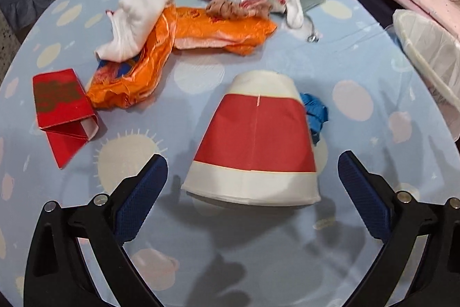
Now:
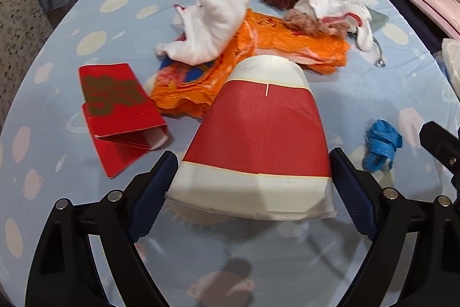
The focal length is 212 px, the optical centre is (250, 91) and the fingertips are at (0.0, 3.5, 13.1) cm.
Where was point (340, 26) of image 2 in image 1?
[260, 6]
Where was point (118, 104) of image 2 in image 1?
[59, 102]
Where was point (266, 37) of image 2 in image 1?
[184, 27]
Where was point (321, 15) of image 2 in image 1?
out of view
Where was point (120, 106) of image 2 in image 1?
[60, 103]
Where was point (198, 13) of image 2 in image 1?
[124, 15]
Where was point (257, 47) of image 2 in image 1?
[175, 37]
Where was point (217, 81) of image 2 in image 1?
[136, 72]
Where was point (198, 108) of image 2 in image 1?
[123, 99]
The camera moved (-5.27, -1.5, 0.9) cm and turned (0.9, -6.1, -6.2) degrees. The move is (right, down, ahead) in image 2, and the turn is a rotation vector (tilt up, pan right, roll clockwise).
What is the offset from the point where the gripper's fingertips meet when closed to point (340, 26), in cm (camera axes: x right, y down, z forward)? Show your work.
In image 1: (260, 6)
Lens distortion: too large to triangulate
Estimated depth ~ 20.5 cm
Right of the camera ~ 9.6 cm
Down from the camera ~ -7.0 cm
Offset = (right, down, depth) - fingertips = (9.6, -7.0, 20.5) - (0.0, 3.5, 13.1) = (9.6, -10.5, 7.4) cm
Would the fingertips close on that exact spot? no
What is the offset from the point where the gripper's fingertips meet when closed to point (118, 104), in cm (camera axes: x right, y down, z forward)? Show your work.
In image 1: (59, 102)
Lens distortion: too large to triangulate
Estimated depth ~ 13.2 cm
Right of the camera ~ -9.6 cm
Down from the camera ~ 0.9 cm
Offset = (right, down, depth) - fingertips = (-9.6, 0.9, 13.2) - (0.0, 3.5, 13.1) = (-9.6, -2.6, 0.1) cm
Would the fingertips close on that exact spot? no
